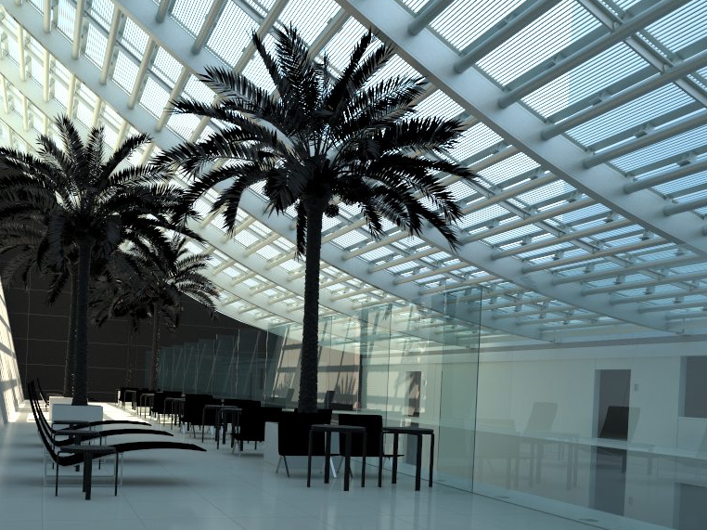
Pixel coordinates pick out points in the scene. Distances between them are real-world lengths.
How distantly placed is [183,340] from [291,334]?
83.7 feet

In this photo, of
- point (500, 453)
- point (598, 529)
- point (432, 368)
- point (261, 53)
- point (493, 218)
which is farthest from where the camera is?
point (493, 218)

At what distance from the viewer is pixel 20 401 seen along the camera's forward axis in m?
34.5

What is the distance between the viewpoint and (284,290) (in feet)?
115

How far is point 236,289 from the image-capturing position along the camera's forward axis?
36.9m

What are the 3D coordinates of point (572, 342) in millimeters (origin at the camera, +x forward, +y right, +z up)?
(8486, 2292, -818)

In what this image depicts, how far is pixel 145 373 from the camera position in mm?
38923

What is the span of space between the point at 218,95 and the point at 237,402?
6.95 metres

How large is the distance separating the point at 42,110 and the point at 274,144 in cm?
1900

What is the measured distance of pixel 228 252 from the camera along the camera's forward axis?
101ft

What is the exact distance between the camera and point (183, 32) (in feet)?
61.2

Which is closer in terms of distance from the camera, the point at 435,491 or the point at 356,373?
the point at 435,491

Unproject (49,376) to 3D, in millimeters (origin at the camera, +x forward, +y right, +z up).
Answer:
(39682, -15099, -5496)

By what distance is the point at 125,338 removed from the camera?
41.2 meters

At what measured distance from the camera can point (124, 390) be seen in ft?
111

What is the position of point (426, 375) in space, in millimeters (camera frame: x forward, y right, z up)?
(11579, 1051, -1587)

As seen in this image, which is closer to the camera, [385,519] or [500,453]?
[385,519]

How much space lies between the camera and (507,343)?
9665mm

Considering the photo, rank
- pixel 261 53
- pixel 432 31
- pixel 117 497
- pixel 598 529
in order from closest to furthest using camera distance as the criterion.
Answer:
pixel 598 529 < pixel 117 497 < pixel 261 53 < pixel 432 31

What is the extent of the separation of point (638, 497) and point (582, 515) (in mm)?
865

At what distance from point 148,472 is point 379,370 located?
13.2 feet

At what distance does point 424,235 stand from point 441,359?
9245 mm

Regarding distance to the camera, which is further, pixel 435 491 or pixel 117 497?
pixel 435 491
